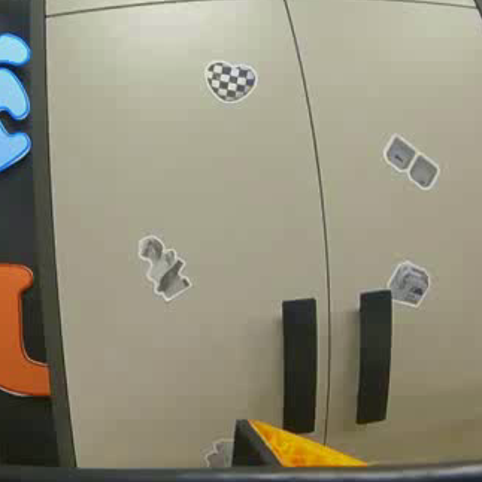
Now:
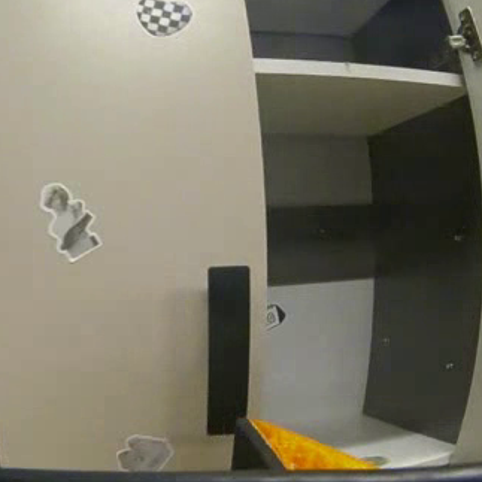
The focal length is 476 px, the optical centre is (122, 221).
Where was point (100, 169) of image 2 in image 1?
[188, 221]
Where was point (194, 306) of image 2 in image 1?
[271, 336]
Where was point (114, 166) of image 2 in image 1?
[200, 220]
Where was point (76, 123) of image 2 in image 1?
[165, 183]
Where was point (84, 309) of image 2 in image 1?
[179, 342]
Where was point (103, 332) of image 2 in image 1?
[196, 360]
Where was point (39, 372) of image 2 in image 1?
[141, 397]
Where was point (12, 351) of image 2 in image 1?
[118, 380]
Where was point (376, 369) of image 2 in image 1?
hidden
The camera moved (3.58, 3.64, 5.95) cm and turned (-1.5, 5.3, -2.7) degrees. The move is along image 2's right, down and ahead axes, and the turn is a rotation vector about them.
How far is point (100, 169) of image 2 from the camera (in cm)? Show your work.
In image 1: (188, 221)
Lens distortion: too large to triangulate
Depth by eye ≈ 35.1 cm
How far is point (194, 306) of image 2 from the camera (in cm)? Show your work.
In image 1: (271, 336)
Lens distortion: too large to triangulate
Depth by eye ≈ 34.9 cm
